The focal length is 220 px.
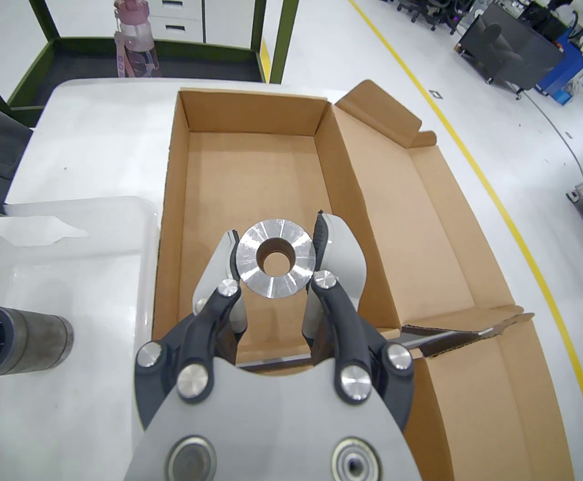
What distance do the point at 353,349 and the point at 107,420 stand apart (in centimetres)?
26.3

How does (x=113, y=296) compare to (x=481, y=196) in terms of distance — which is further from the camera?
(x=481, y=196)

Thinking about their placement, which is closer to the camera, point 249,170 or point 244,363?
point 244,363

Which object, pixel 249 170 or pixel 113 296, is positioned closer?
pixel 113 296

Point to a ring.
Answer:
[248, 262]

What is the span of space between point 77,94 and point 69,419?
45.8 cm

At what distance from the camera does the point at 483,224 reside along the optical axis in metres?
1.209

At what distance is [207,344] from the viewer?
67mm

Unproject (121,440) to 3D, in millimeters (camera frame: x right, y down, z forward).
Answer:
(-151, 192, 181)

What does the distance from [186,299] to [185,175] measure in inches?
6.50

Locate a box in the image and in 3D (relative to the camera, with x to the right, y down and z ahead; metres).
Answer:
[254, 182], at (-0.044, -0.072, 0.314)

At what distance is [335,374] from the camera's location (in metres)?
0.060

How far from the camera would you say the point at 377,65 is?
1788 millimetres

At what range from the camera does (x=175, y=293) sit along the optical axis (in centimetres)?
21.8

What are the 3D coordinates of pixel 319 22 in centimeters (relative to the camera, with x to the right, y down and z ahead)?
(33.4, -200.2, 195.9)

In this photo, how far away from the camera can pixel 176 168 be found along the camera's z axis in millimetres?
256

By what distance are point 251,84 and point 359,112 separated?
0.217m

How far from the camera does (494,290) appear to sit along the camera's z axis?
0.307 metres

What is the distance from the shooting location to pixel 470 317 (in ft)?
0.738
